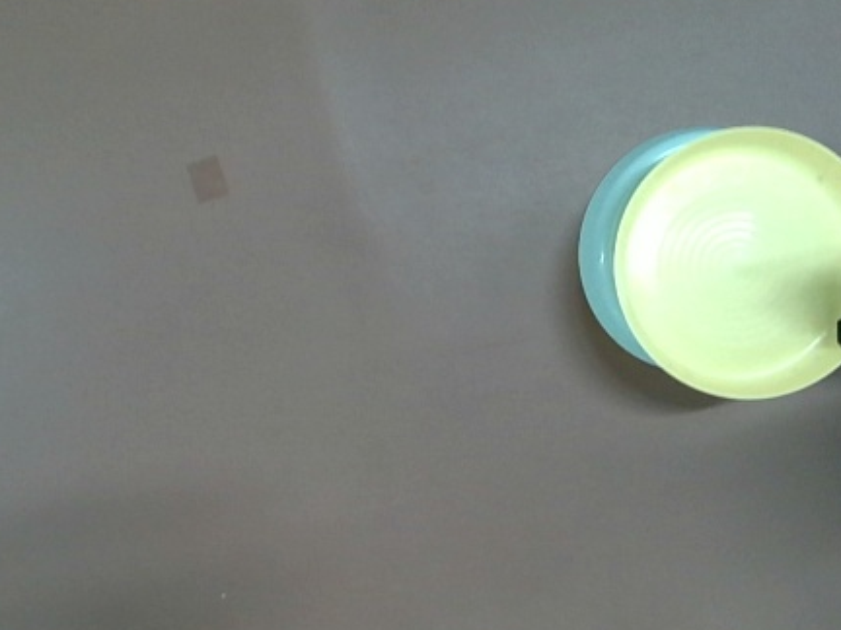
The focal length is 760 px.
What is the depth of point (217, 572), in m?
0.58
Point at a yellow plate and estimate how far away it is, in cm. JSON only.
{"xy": [748, 249], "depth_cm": 53.6}
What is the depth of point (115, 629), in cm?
58.9
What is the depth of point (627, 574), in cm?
58.2
